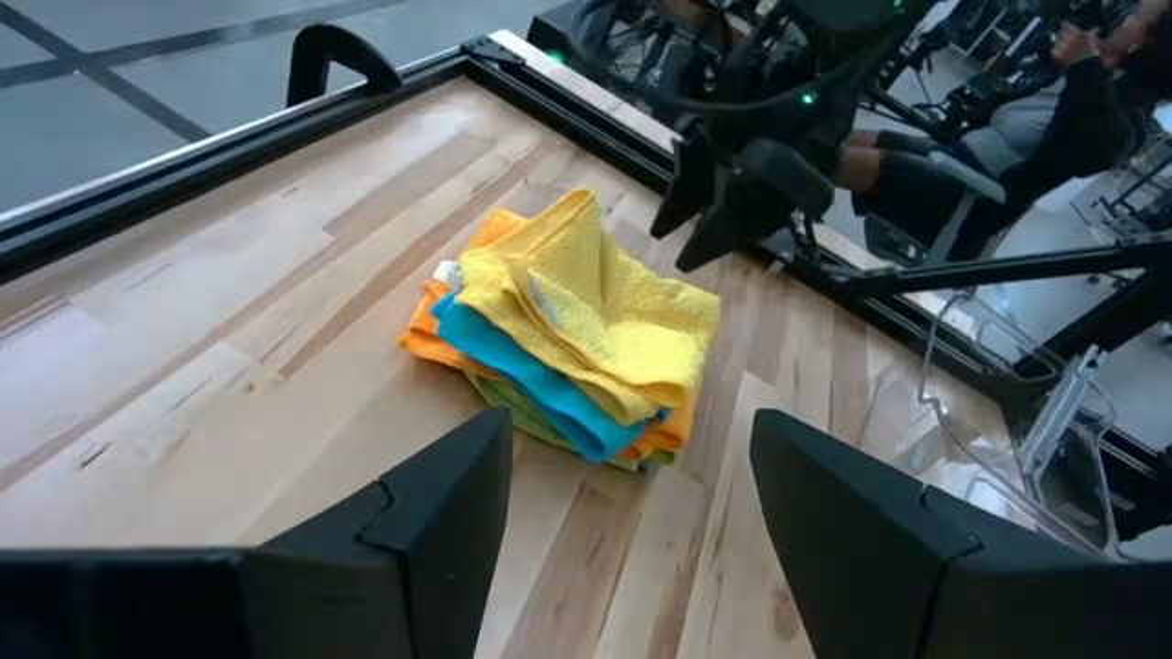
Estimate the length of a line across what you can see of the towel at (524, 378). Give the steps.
Actual span ≈ 12.7 cm
Edges: (440, 321), (623, 445)
Span in pixels = √((623 - 440)² + (445 - 321)²) = 221 px
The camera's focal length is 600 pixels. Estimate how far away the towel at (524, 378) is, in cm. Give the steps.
Depth = focal length · actual span / span in pixels = 600 · 12.7 / 221 = 34.5 cm
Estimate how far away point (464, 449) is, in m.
0.084
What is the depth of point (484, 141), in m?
0.601
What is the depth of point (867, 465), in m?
0.080
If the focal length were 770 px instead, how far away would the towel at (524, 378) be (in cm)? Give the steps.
Depth = focal length · actual span / span in pixels = 770 · 12.7 / 221 = 44.2 cm
